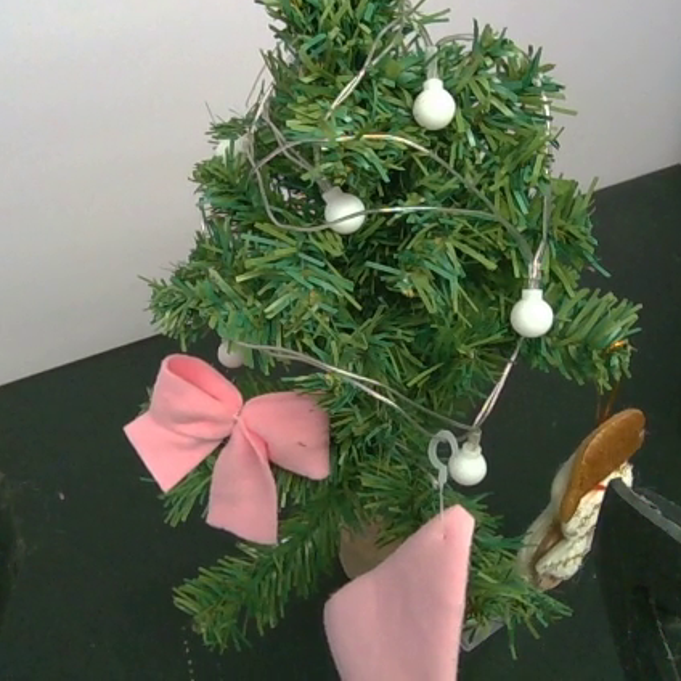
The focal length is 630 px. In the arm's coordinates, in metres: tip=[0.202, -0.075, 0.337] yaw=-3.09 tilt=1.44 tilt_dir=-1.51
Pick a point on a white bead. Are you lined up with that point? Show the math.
White bead: at (436, 106)
Going straight down, the gripper lands: below the picture
Offset right in the picture ≈ 0.047 m
Offset up in the picture ≈ 0.170 m
Picture right, in the arm's axes = (cos(yaw), sin(yaw)) = (cos(-3.09), sin(-3.09)) = (-0.999, -0.052)
Picture up, in the arm's axes = (-sin(yaw), cos(yaw)) = (0.052, -0.999)
Move = offset right · picture right + offset up · picture up = 0.047 · (-0.999, -0.052) + 0.170 · (0.052, -0.999) = (-0.038, -0.172) m
Target = tip + move = (0.202, -0.075) + (-0.038, -0.172) = (0.164, -0.247) m
Distance to move = √((-0.038)² + (-0.172)²) = 0.176 m
Lined up (within 0.02 m)? 0.176 ≥ 0.02, so no
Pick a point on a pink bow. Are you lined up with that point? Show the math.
Pink bow: at (196, 408)
Going straight down, the gripper lands: below the picture
Offset right in the picture ≈ -0.070 m
Offset up in the picture ≈ 0.168 m
Picture right, in the arm's axes = (cos(yaw), sin(yaw)) = (cos(-3.09), sin(-3.09)) = (-0.999, -0.052)
Picture up, in the arm's axes = (-sin(yaw), cos(yaw)) = (0.052, -0.999)
Move = offset right · picture right + offset up · picture up = -0.070 · (-0.999, -0.052) + 0.168 · (0.052, -0.999) = (0.079, -0.164) m
Target = tip + move = (0.202, -0.075) + (0.079, -0.164) = (0.281, -0.239) m
Distance to move = √(0.079² + (-0.164)²) = 0.182 m
Lined up (within 0.02 m)? 0.182 ≥ 0.02, so no
